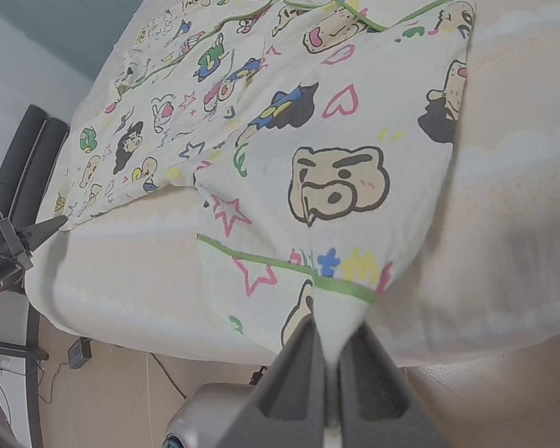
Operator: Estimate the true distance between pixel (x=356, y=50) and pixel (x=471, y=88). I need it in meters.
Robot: 0.067 meters
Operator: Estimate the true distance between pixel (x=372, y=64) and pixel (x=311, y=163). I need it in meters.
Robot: 0.063 meters
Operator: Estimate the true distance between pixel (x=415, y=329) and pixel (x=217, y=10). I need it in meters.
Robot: 0.389 meters
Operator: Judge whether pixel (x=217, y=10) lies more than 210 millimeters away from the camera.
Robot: yes
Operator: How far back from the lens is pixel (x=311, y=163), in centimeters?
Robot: 12.2 centimeters
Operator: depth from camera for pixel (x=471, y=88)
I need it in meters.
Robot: 0.107 meters
